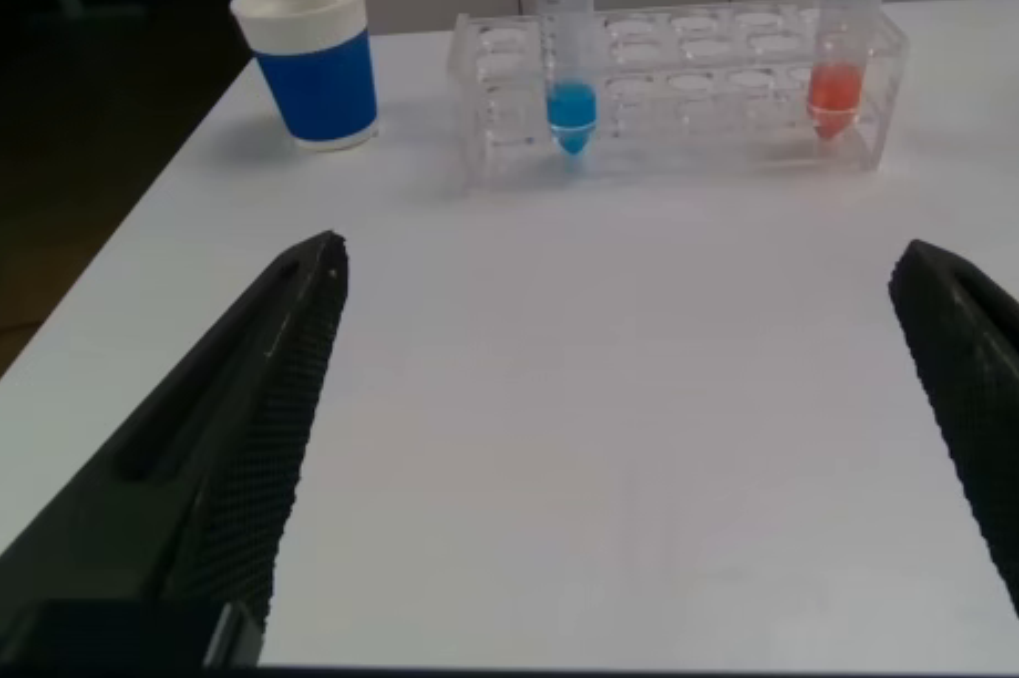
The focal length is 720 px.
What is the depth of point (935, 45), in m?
0.516
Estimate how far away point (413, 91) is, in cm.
52.0
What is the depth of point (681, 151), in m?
0.416
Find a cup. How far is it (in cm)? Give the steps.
Position in the image: (291, 47)
Opposite edges: (259, 67), (369, 56)
Apparent size = sqrt((369 - 259)**2 + (67 - 56)**2) = 111 px
Real size ~ 6.5 cm
Distance = focal length * real size / apparent size = 720 * 6.5 / 111 = 42.2 cm
